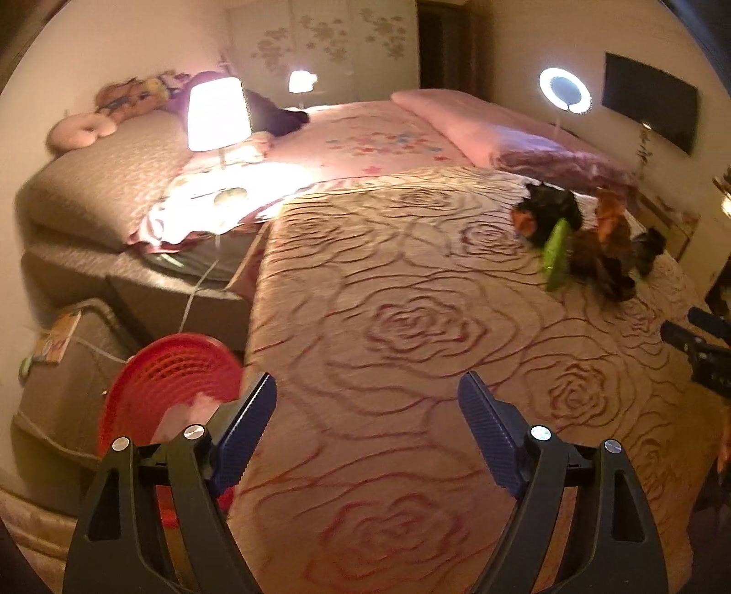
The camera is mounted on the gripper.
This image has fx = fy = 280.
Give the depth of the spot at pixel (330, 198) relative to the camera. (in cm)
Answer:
Roughly 31.6 centimeters.
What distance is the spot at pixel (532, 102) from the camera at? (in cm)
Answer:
Roughly 194.4 centimeters.
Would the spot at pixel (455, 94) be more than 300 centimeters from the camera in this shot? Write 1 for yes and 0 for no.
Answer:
0
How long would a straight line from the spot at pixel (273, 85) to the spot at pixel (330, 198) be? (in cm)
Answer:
Roughly 342.5 centimeters.
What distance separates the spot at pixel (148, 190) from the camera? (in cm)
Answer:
Roughly 69.0 centimeters.
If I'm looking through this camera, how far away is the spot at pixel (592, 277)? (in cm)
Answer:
Roughly 21.7 centimeters.
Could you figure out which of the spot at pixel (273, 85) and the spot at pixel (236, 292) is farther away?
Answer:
The spot at pixel (273, 85).
